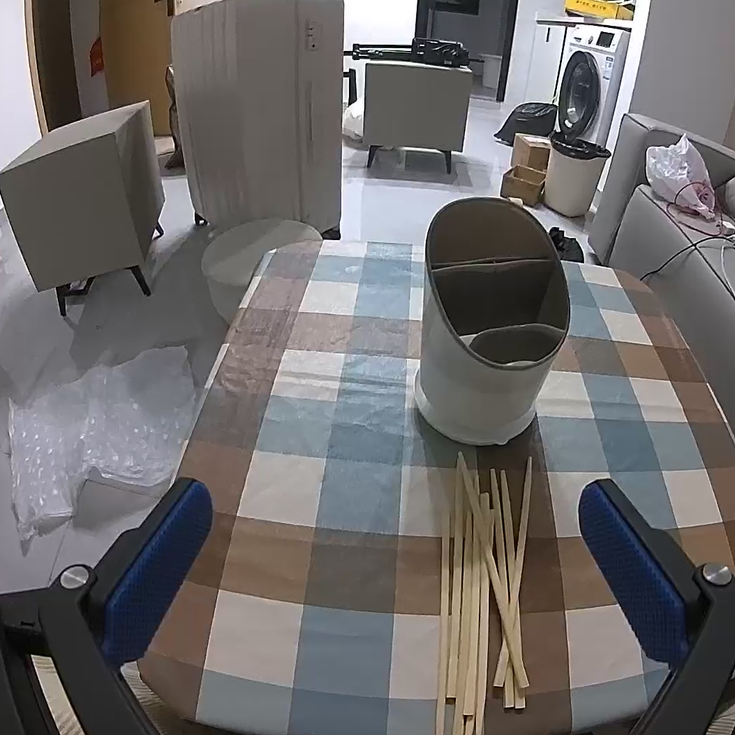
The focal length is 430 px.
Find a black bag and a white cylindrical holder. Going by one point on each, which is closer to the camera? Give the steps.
Black bag: pixel (535, 119), depth ≈ 194.5 cm
White cylindrical holder: pixel (497, 292), depth ≈ 32.5 cm
Compare the depths: 32.5 < 194.5
Closer: white cylindrical holder
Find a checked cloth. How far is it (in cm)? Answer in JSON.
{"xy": [299, 629], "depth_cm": 24.8}
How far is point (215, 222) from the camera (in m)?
1.150
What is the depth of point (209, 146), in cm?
95.2
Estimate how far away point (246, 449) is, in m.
0.347
